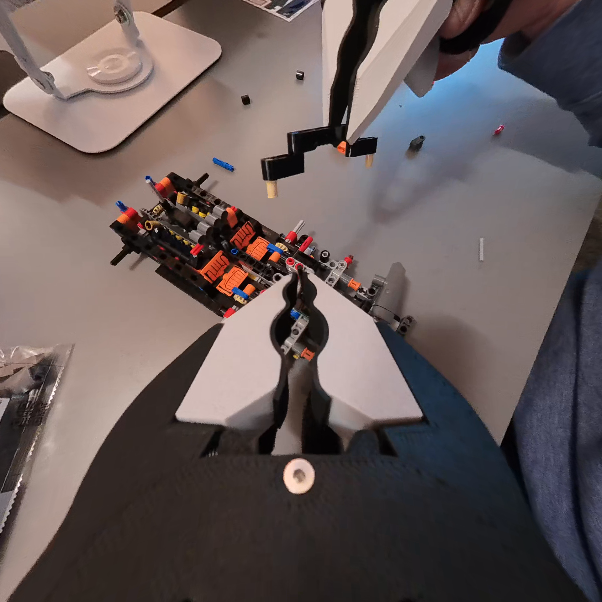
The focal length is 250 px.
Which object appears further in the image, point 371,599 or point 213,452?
point 213,452

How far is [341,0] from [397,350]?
0.17 meters

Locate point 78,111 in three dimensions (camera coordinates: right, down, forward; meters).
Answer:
(-0.250, -0.213, 0.284)

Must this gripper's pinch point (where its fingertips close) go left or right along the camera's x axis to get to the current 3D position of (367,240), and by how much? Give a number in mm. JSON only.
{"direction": "right", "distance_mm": 62}

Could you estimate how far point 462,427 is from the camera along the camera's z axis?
61 millimetres

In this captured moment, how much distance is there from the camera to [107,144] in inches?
10.56

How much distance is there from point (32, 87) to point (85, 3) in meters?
0.19

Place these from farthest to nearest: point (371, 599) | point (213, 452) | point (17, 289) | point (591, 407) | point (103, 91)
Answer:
point (103, 91) > point (17, 289) > point (591, 407) > point (213, 452) > point (371, 599)

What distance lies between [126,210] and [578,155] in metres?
0.46

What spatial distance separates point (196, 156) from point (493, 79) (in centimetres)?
37.2

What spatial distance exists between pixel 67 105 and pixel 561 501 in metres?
0.60

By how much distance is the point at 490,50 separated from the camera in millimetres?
330

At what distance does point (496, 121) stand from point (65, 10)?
0.60 metres

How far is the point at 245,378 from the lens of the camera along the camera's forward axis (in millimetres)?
73

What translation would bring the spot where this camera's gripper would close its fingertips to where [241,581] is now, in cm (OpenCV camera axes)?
(-0.9, 5.7, -11.4)

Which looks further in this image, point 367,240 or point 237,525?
point 367,240

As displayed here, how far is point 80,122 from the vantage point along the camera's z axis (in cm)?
27.9

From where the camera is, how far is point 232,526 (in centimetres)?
4.3

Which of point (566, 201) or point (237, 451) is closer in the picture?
point (237, 451)

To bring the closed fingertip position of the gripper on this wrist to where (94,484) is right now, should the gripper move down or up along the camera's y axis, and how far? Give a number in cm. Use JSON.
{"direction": "down", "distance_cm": 5.3}

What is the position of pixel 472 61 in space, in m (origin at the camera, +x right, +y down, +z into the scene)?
(0.218, -0.306, 0.322)

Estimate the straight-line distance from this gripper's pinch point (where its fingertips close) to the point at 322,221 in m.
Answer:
0.11

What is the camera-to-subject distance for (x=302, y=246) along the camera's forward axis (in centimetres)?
20.5

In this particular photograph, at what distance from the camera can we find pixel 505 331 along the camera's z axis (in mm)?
207

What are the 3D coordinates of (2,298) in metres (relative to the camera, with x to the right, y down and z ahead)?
(-0.253, -0.002, 0.214)

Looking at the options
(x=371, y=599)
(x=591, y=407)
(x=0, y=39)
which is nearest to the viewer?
(x=371, y=599)

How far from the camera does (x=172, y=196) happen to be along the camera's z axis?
0.22 m
